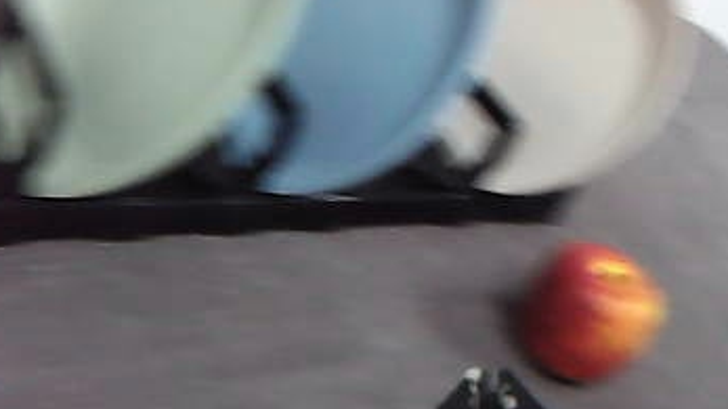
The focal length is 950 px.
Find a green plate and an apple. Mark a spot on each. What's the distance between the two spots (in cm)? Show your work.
Green plate: at (160, 9), depth ≈ 50.0 cm
Apple: at (594, 311), depth ≈ 50.9 cm
Offset in the image plane ≈ 27.9 cm
Depth offset = 50.9 - 50.0 = 0.9 cm
Straight-line distance = sqrt(offset in the image plane^2 + depth offset^2) = sqrt(27.9^2 + 0.9^2) = 27.9 cm
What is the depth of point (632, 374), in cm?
57.4
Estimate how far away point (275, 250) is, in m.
0.526
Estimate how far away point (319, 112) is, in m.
0.534
